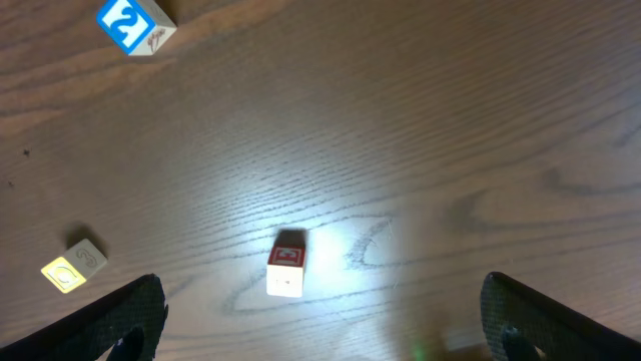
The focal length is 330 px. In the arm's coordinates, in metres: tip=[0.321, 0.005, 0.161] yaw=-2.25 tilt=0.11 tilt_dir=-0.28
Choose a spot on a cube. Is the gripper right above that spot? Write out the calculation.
Cube: pixel (81, 262)
Where the gripper would land: (328, 152)
Error right in the image ≈ -0.217 m
Error up in the image ≈ -0.098 m
Image right, in the arm's axes = (cos(yaw), sin(yaw)) = (cos(-2.25), sin(-2.25)) = (-0.628, -0.778)
Image up, in the arm's axes = (-sin(yaw), cos(yaw)) = (0.778, -0.628)
Move = error right × image right + error up × image up = -0.217 × (-0.628, -0.778) + (-0.098) × (0.778, -0.628) = (0.060, 0.230) m
New position = tip + move = (0.321, 0.005) + (0.060, 0.230) = (0.381, 0.235) m
Distance to move = √(0.060² + 0.230²) = 0.238 m
Lined up (within 0.02 m)? 0.238 ≥ 0.02, so no
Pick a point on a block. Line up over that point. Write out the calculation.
Block: pixel (134, 20)
Where the gripper would land: (328, 152)
Error right in the image ≈ -0.122 m
Error up in the image ≈ 0.093 m
Image right, in the arm's axes = (cos(yaw), sin(yaw)) = (cos(-2.25), sin(-2.25)) = (-0.628, -0.778)
Image up, in the arm's axes = (-sin(yaw), cos(yaw)) = (0.778, -0.628)
Move = error right × image right + error up × image up = -0.122 × (-0.628, -0.778) + 0.093 × (0.778, -0.628) = (0.149, 0.037) m
New position = tip + move = (0.321, 0.005) + (0.149, 0.037) = (0.470, 0.042) m
Distance to move = √(0.149² + 0.037²) = 0.154 m
Already lined up (within 0.02 m)? 0.154 ≥ 0.02, so no
